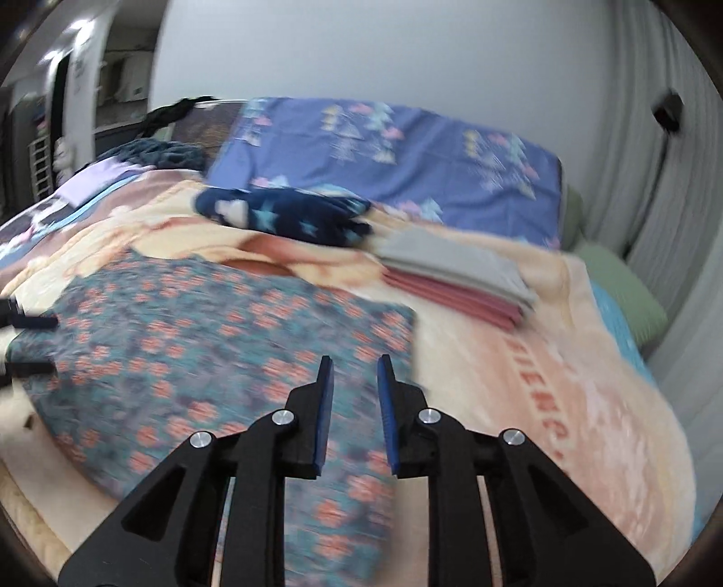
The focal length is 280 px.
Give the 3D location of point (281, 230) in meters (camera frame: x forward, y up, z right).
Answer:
(0.446, 0.105, -0.127)

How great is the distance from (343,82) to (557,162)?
101.7cm

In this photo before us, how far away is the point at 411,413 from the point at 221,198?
0.552 metres

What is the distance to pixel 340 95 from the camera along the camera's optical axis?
1.019 metres

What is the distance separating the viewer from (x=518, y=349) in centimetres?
28.9

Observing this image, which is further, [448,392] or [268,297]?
[268,297]

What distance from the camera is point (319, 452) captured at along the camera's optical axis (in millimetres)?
69

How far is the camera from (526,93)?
86.2 centimetres

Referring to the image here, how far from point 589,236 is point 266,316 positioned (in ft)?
4.759

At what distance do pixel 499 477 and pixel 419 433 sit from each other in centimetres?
3.0

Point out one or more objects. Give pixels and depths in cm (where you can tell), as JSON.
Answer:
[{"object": "blue patterned pillow", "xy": [398, 158], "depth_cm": 97.7}, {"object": "peach blanket", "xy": [565, 361], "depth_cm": 27.5}, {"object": "dark blue star-print garment", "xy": [289, 215], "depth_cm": 43.5}, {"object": "green cushion", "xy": [624, 294]}]

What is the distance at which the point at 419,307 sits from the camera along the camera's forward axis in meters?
0.336

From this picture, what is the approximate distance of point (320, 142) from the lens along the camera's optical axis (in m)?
1.002

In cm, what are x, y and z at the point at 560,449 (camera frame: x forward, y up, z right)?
(16.8, -13.7, 17.9)

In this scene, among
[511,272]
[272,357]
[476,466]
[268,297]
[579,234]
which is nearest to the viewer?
[476,466]

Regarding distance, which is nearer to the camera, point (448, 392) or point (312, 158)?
point (448, 392)

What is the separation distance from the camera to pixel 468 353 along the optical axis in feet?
0.897

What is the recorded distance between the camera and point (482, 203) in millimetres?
942
